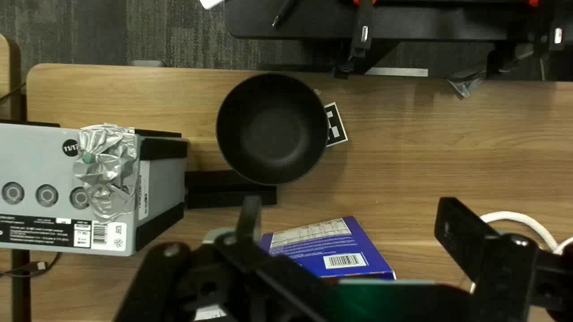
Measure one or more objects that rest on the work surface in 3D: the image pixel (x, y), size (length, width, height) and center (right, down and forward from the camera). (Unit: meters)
- black bowl: [272, 129], [0.170, 0.169, 0.056], [-0.022, -0.050, 0.543] m

